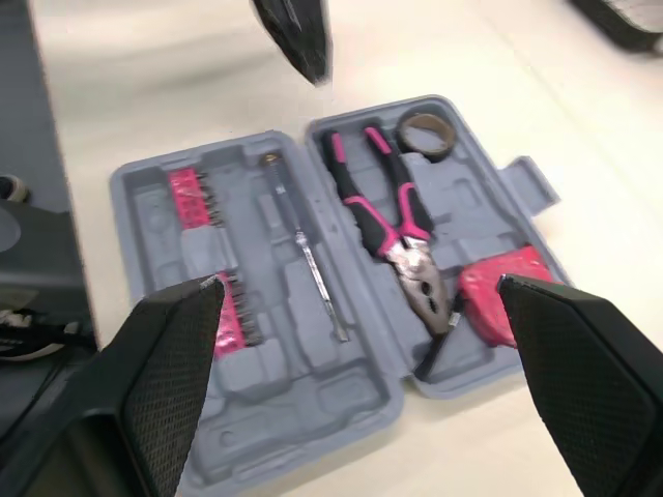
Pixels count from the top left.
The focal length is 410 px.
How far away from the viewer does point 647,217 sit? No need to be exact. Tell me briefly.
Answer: Point 647,217 sits 12 inches from the camera.
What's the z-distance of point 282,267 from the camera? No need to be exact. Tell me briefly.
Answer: The z-distance from the camera to point 282,267 is 9 inches.
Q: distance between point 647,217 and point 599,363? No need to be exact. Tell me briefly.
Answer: Point 647,217 and point 599,363 sit about 12 inches from each other.
